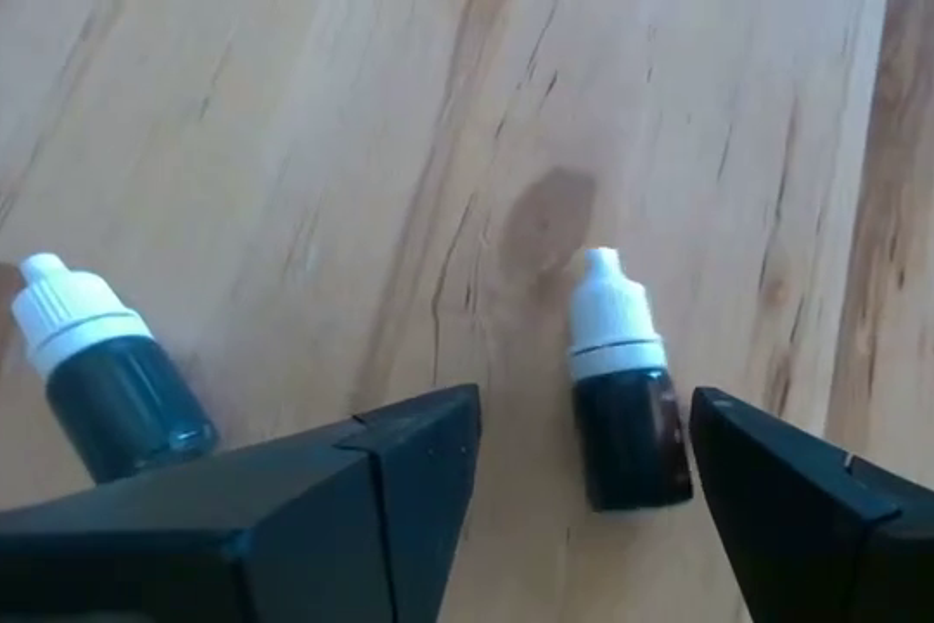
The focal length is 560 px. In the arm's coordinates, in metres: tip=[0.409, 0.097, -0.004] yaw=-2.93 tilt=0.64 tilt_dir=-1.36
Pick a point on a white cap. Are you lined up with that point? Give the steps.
White cap: at (73, 314)
Spot straight below the gripper: (594, 406)
Gap right in the picture ≈ -0.093 m
Gap up in the picture ≈ 0.013 m
Picture right, in the arm's axes = (cos(yaw), sin(yaw)) = (cos(-2.93), sin(-2.93)) = (-0.978, -0.210)
Picture up, in the arm's axes = (-sin(yaw), cos(yaw)) = (0.210, -0.978)
Move = gap right × picture right + gap up × picture up = -0.093 × (-0.978, -0.210) + 0.013 × (0.210, -0.978) = (0.094, 0.007) m
Goal = tip + move = (0.409, 0.097) + (0.094, 0.007) = (0.503, 0.104) m
Distance to move = √(0.094² + 0.007²) = 0.094 m
Lined up (within 0.02 m)? 0.094 ≥ 0.02, so no
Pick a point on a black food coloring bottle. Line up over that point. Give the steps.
Black food coloring bottle: at (123, 404)
Spot straight below the gripper: (594, 406)
Gap right in the picture ≈ -0.081 m
Gap up in the picture ≈ -0.002 m
Picture right, in the arm's axes = (cos(yaw), sin(yaw)) = (cos(-2.93), sin(-2.93)) = (-0.978, -0.210)
Picture up, in the arm's axes = (-sin(yaw), cos(yaw)) = (0.210, -0.978)
Move = gap right × picture right + gap up × picture up = -0.081 × (-0.978, -0.210) + (-0.002) × (0.210, -0.978) = (0.079, 0.019) m
Goal = tip + move = (0.409, 0.097) + (0.079, 0.019) = (0.488, 0.116) m
Distance to move = √(0.079² + 0.019²) = 0.081 m
Lined up already (within 0.02 m)? 0.081 ≥ 0.02, so no
